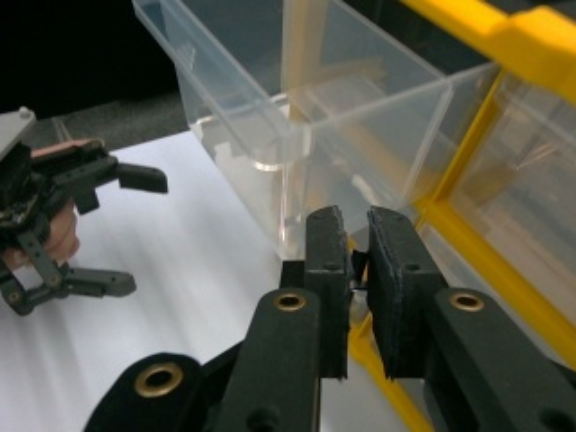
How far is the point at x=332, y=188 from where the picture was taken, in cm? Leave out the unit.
14.7
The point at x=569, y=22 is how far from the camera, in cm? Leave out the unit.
12.3
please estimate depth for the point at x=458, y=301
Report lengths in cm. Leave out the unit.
6.8
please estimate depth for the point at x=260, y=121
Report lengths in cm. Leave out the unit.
12.0
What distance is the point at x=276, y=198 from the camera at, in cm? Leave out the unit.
14.8
